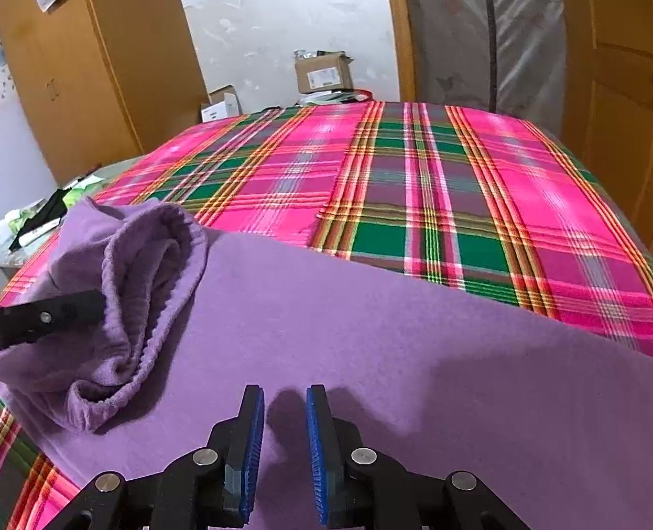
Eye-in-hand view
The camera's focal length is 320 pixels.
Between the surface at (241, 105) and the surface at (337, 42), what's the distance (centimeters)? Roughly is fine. 59 centimeters
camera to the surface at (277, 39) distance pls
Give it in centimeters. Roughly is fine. 120 centimeters
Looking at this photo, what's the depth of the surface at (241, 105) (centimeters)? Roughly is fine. 147 centimeters
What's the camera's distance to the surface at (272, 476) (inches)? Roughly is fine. 4 inches
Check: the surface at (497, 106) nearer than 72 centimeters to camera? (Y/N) N
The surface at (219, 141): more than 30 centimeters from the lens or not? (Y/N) Y
